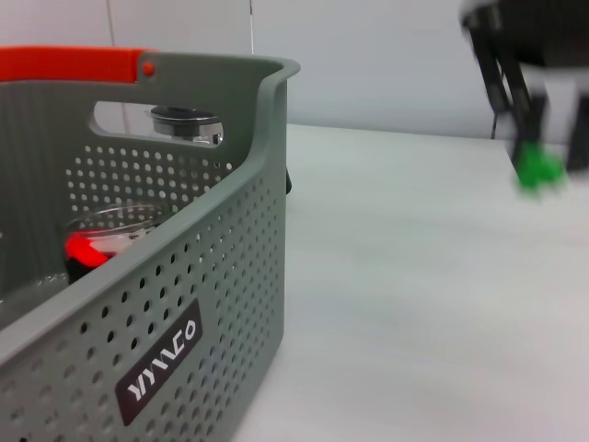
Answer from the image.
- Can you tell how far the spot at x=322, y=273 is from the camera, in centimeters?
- about 47.9 centimeters
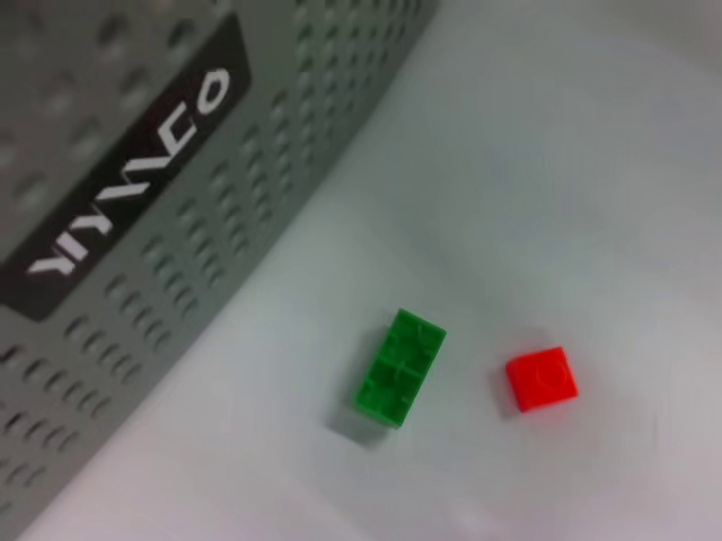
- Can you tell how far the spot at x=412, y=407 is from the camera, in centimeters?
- about 20.4 centimeters
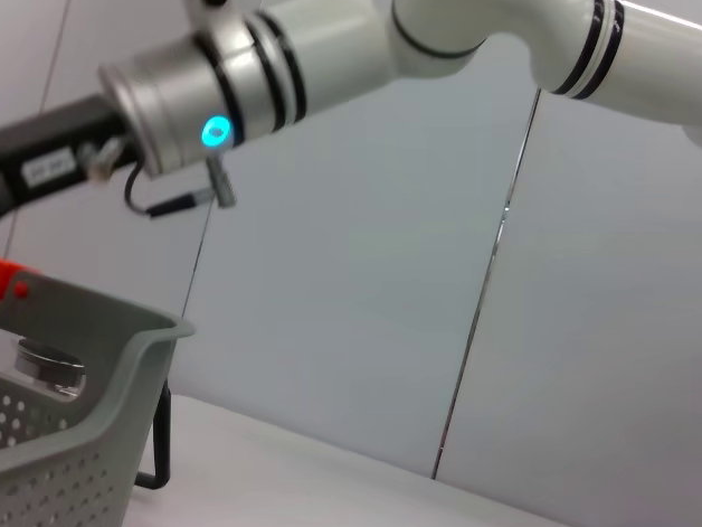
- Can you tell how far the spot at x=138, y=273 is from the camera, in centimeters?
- about 91.5 centimeters
